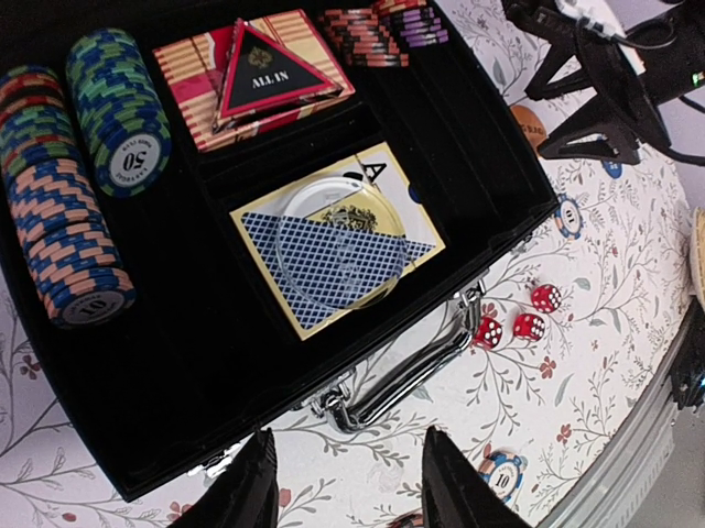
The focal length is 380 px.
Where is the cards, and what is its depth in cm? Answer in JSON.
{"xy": [424, 239], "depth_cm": 18.9}
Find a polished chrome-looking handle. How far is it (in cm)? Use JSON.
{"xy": [401, 381], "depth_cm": 19.1}
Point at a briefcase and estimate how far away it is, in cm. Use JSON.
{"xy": [221, 331], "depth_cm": 15.5}
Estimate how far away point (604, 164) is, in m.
0.319
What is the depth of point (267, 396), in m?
0.141
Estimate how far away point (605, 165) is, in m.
0.319
